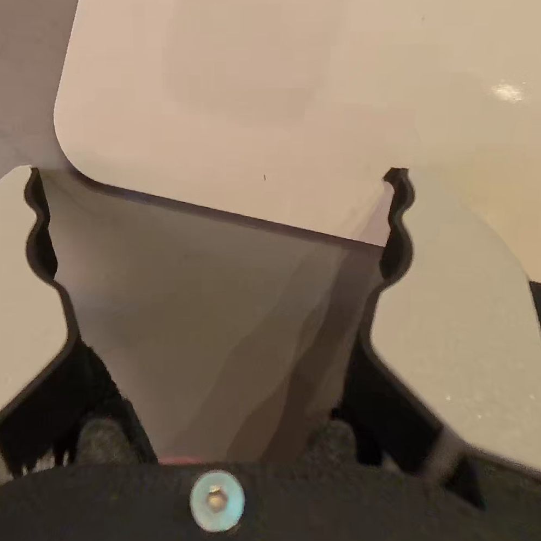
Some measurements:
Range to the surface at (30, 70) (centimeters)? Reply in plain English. Estimated at 12.1 cm.
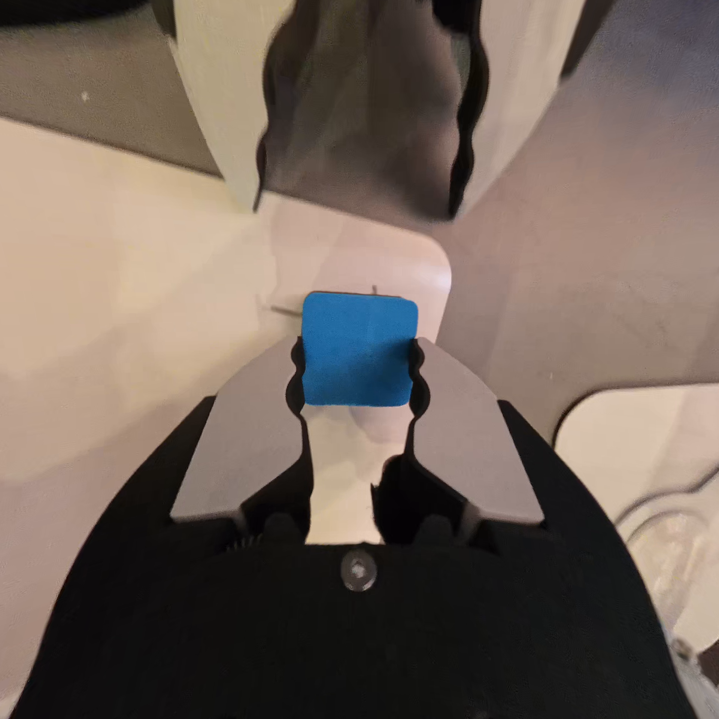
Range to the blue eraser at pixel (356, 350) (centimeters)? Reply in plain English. Estimated at 13.2 cm.
